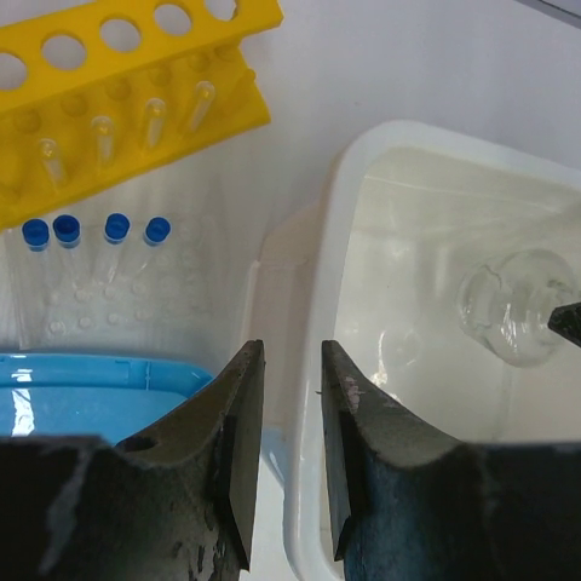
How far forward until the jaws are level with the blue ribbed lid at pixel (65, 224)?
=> 113mm.
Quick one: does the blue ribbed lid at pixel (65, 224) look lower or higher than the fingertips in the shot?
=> Higher.
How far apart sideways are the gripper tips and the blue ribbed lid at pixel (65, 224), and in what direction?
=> Left by 124mm.
